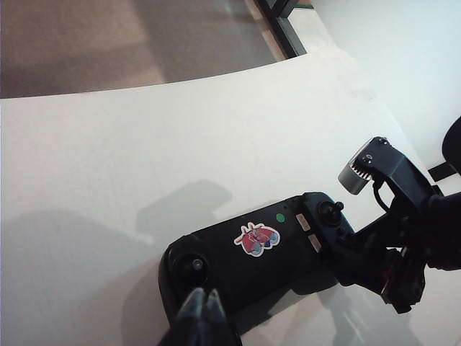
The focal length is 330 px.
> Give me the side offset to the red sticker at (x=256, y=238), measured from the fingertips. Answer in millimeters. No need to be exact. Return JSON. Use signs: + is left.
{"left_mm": -28}
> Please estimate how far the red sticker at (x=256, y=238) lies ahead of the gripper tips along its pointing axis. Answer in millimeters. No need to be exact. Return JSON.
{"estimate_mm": 195}
